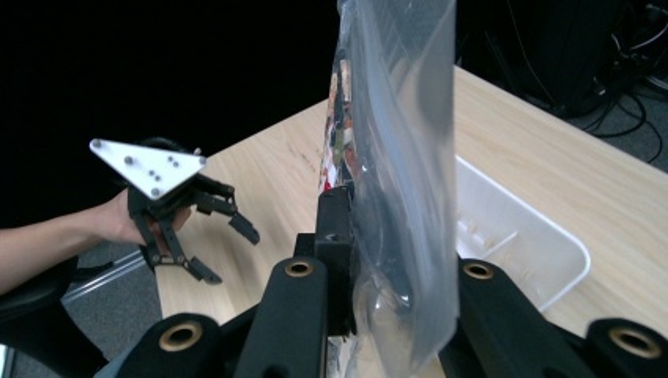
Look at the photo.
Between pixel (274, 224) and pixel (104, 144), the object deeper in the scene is pixel (274, 224).
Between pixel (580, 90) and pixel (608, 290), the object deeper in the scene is pixel (580, 90).
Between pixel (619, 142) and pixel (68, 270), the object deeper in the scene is pixel (619, 142).
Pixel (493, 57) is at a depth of 140.5 cm.
